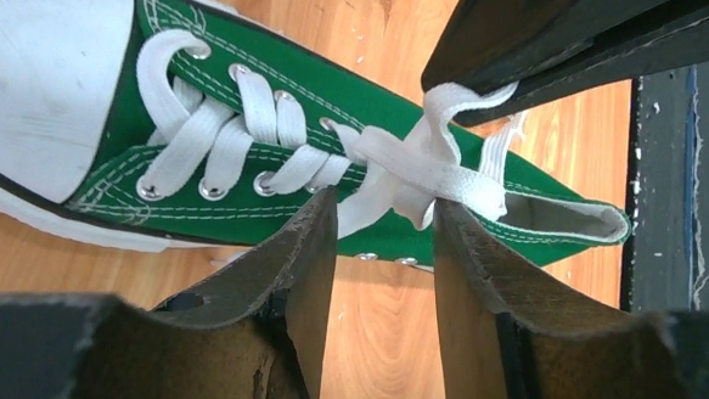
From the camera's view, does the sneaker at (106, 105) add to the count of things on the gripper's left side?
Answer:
yes
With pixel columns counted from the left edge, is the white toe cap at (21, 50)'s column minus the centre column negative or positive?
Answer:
negative
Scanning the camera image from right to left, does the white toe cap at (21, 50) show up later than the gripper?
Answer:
yes
